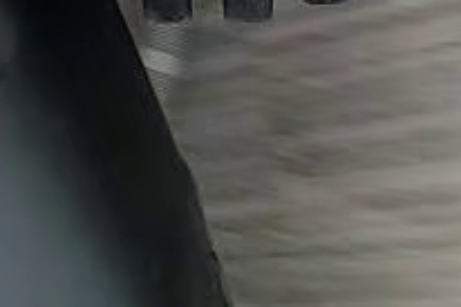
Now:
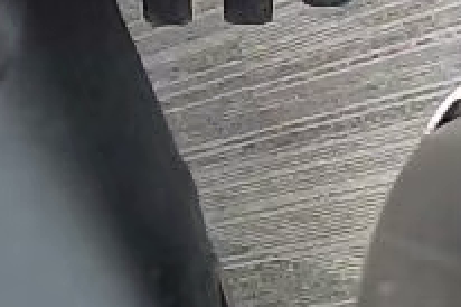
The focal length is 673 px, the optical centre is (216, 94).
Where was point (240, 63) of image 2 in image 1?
[291, 226]
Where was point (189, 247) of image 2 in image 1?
on the gripper
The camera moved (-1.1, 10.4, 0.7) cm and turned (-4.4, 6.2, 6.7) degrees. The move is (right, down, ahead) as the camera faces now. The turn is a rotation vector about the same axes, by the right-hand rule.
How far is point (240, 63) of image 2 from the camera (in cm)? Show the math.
Same point in image 1: (291, 226)
Lens distortion: small
Without the rotation = (291, 226) rotated by (4.4, -6.2, -6.7) degrees = (229, 167)
Disparity in y = 167 - 63 = 104 px
Pixels from centre = 167 - 94 = 73 px
Depth = (focal length · move down - pixels from centre · move ahead) / disparity = (673 · 10.4 - 73 · 0.7) / 104 = (6999.2 - 51.1) / 104 = 6948.1 / 104 = 66.8 cm
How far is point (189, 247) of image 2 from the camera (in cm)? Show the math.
Same point in image 1: it moves with the camera, so can't triangulate
Depth ≈ 8.1 cm
